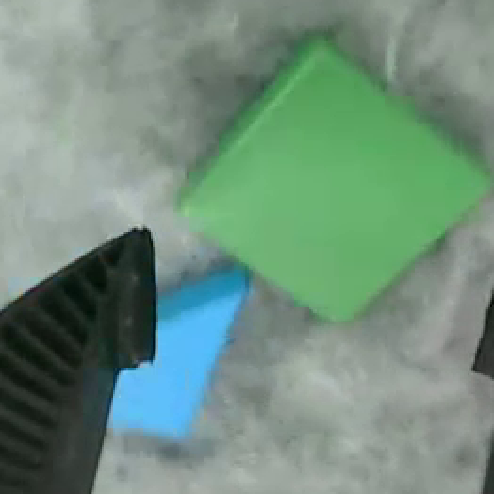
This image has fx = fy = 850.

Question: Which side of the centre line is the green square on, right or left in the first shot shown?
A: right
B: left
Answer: A

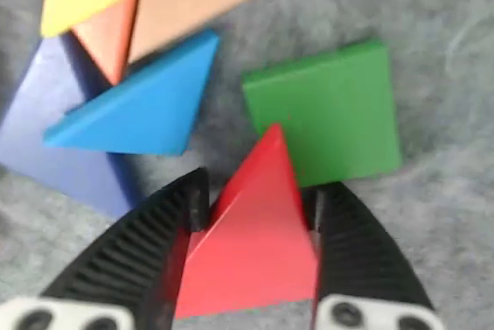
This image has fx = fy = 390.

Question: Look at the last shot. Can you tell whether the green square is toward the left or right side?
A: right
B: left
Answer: A

